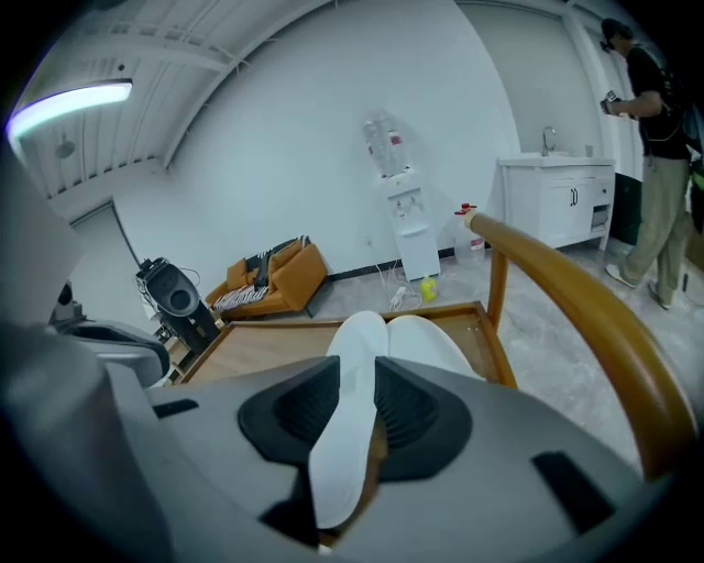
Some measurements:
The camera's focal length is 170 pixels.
Compute the norm of the vector from point (394, 211) to point (509, 232). I need it in centimeters. ~112.0 cm
Find the depth of point (509, 232). I need it in centimeters. ~11.8 cm
Guess how far point (437, 346) is from the lens. I need it in centimeters. ~16.1 cm
